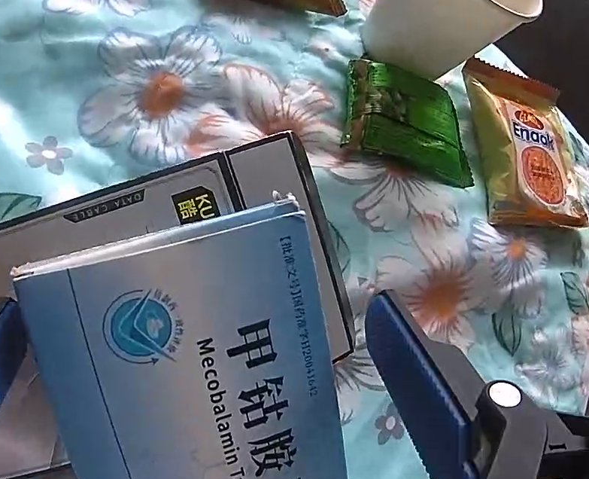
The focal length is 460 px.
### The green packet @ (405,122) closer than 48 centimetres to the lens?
yes

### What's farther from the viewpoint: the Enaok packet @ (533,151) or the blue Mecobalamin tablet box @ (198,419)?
The Enaok packet is farther.

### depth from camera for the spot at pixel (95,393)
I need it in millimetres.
About 92 millimetres.

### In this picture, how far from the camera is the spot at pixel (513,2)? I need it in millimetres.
It's roughly 186 millimetres from the lens.

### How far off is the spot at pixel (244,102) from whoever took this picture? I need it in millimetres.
Roughly 196 millimetres.

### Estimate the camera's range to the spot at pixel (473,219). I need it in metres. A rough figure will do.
About 0.22 metres from the camera.

